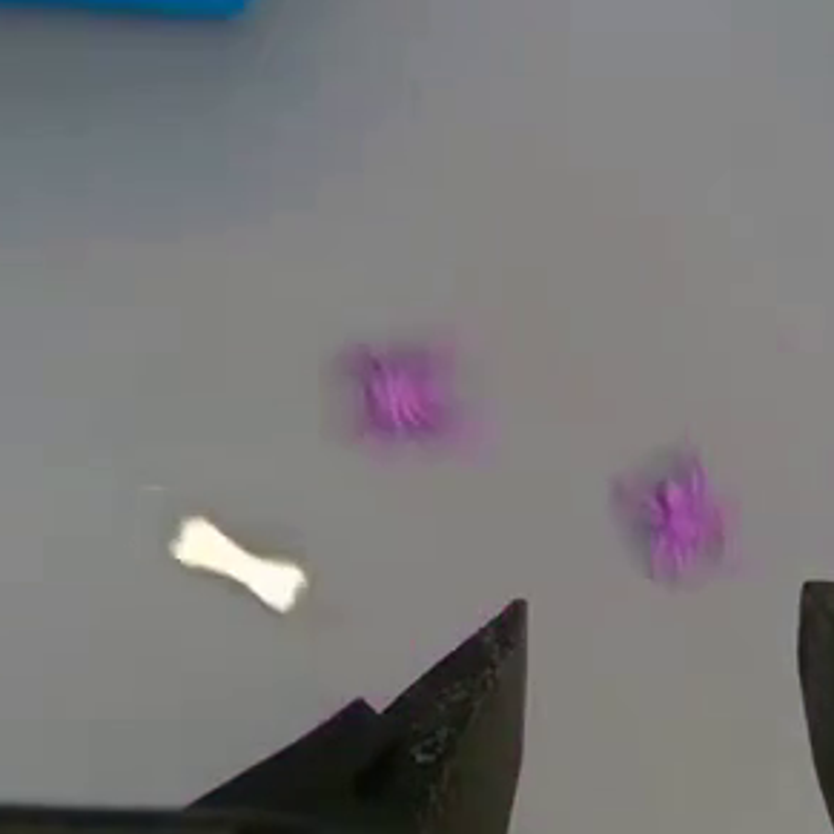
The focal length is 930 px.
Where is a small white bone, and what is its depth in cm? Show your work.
Location: (207, 551)
Edges: (179, 534), (299, 594)
Apparent size = sqrt((299 - 179)^2 + (594 - 534)^2) = 134 px
Real size ≈ 2.6 cm
Distance = focal length * real size / apparent size = 930 * 2.6 / 134 = 18.0 cm
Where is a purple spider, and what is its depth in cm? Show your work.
Location: (666, 497)
Edges: (654, 473), (700, 571)
Apparent size = sqrt((700 - 654)^2 + (571 - 473)^2) = 108 px
Real size ≈ 2.7 cm
Distance = focal length * real size / apparent size = 930 * 2.7 / 108 = 23.2 cm
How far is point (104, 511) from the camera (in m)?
0.180
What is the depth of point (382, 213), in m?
0.211
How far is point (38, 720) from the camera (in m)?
0.171
